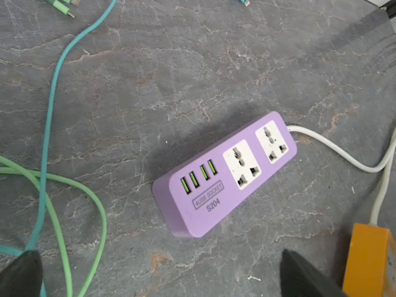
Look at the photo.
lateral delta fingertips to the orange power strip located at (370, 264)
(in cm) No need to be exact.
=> Looks like 21 centimetres right.
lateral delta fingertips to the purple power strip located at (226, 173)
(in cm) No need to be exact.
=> Looks like 6 centimetres right.
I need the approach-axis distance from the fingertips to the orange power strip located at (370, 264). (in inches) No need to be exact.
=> Approx. 4 inches.
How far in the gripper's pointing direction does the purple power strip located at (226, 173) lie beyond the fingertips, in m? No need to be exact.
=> Roughly 0.12 metres ahead of the tips.
